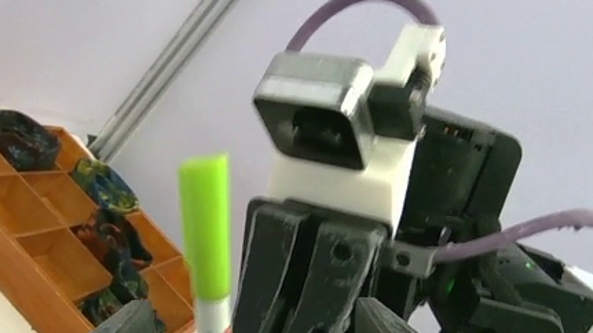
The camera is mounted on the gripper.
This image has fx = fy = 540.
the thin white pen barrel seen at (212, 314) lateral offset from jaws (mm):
left: 11
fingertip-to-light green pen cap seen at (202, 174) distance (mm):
43
